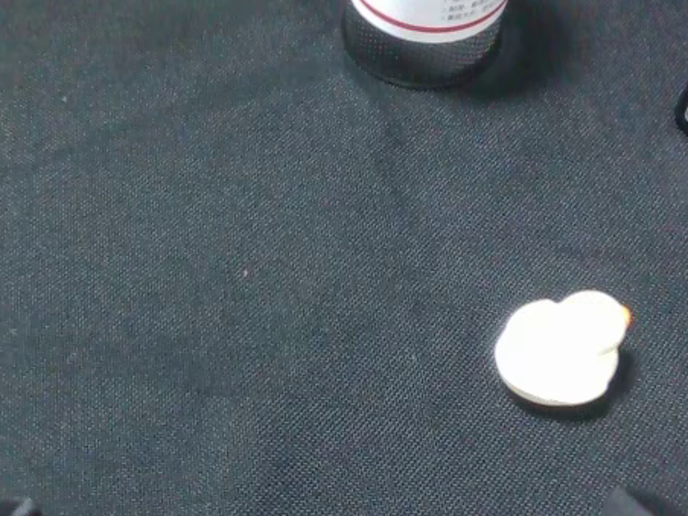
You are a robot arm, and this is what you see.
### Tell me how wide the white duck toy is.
4 cm.

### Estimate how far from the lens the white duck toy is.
36 cm.

